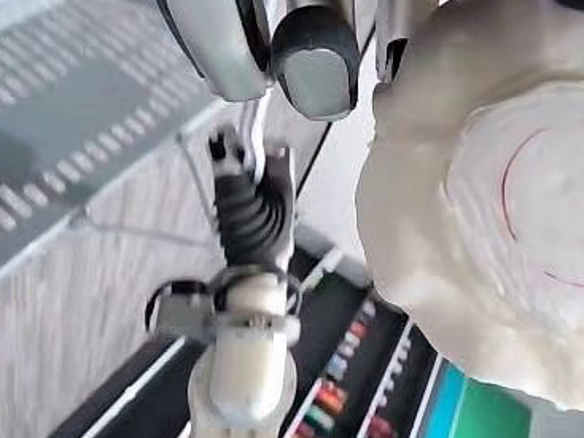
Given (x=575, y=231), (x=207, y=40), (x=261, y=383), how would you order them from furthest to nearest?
(x=261, y=383)
(x=207, y=40)
(x=575, y=231)

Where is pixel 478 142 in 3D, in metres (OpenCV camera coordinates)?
(0.030, -0.012, 0.074)

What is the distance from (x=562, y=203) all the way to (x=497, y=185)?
1.0cm

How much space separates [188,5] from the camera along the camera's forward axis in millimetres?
92

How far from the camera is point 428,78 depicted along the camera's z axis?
81 millimetres

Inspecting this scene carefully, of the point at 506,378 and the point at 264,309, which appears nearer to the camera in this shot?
the point at 506,378

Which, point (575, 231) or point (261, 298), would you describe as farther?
point (261, 298)

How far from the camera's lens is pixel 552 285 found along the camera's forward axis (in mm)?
74

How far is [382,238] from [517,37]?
43 mm

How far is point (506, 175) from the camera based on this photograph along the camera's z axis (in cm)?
7.3

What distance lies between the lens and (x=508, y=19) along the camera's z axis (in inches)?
2.81

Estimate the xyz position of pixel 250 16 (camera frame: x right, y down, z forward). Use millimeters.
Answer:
(-8, -41, 97)

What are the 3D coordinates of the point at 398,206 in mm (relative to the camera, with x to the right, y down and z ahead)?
(20, -2, 88)

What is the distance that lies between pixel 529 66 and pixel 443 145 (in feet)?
0.06

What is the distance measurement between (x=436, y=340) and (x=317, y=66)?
0.199ft

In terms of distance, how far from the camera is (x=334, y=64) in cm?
9.9

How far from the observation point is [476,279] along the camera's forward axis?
3.29 inches

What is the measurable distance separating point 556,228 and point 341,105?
59 mm

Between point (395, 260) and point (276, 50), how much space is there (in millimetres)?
50

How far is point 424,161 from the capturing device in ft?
0.27

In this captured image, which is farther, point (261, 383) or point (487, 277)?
point (261, 383)

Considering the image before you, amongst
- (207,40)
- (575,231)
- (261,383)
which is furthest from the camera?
(261,383)

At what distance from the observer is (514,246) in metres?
0.08
